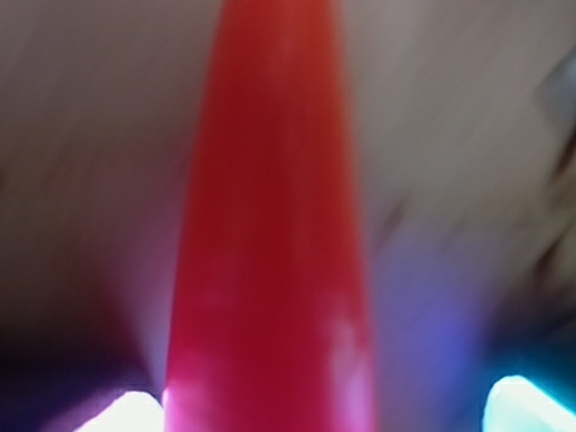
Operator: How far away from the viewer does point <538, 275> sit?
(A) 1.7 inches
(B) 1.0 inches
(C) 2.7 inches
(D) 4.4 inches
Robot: (C) 2.7 inches
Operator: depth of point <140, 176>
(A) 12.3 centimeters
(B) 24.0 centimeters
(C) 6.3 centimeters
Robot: (C) 6.3 centimeters
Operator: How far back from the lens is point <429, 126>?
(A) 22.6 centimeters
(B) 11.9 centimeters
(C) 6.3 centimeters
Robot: (C) 6.3 centimeters
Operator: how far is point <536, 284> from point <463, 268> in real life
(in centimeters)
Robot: 1.4 centimeters
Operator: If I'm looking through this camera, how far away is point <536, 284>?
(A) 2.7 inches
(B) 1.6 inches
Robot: (A) 2.7 inches
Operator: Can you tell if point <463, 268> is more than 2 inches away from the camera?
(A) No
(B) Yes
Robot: (B) Yes
